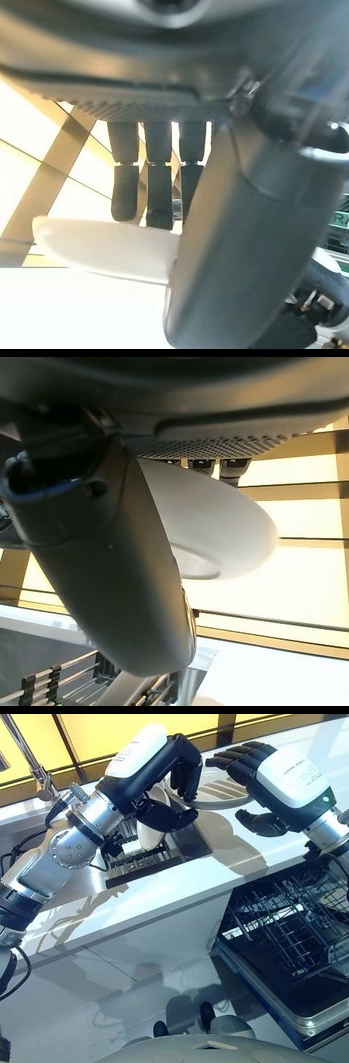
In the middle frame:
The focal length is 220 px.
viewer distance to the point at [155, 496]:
3.6in
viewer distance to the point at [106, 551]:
2.2in
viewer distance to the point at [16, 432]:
1.9in
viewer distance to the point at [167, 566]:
2.7in
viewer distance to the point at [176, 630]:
3.1in
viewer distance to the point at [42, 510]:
1.9in
